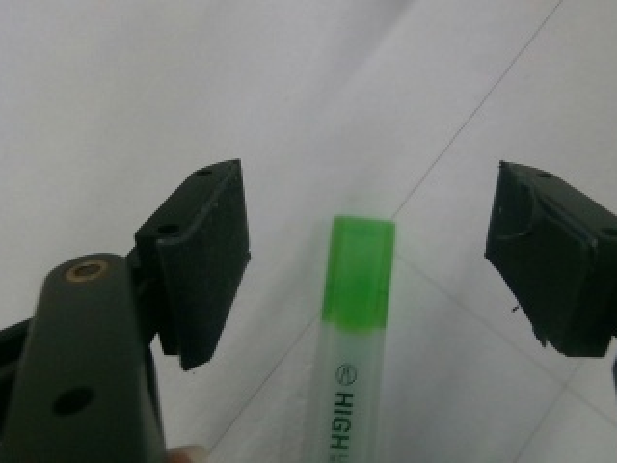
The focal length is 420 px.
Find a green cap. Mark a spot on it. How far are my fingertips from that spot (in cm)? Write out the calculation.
Where the fingertips would meet: at (359, 213), depth: about 10.8 cm
Green cap: at (359, 265), depth: about 15.4 cm
Ahead = object depth - fingertip depth = 15.4 - 10.8 = 4.6 cm
Right of the fingertips: about 0.2 cm
Down from the fingertips: about 1.7 cm
Distance = sqrt(ahead^2 + right^2 + down^2) = sqrt(4.6^2 + 0.2^2 + 1.7^2) = 4.9 cm
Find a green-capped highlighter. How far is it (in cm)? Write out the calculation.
Location: (342, 419)
Edge pixels: (320, 338), (382, 344)
Size in pixels = sqrt((382 - 320)^2 + (344 - 338)^2) = 62 px
True size: about 2.2 cm
Distance = focal length * true size / size in pixels = 420 * 2.2 / 62 = 14.9 cm
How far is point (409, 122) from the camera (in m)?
0.17
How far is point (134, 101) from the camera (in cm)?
17.2
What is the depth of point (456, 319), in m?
0.16
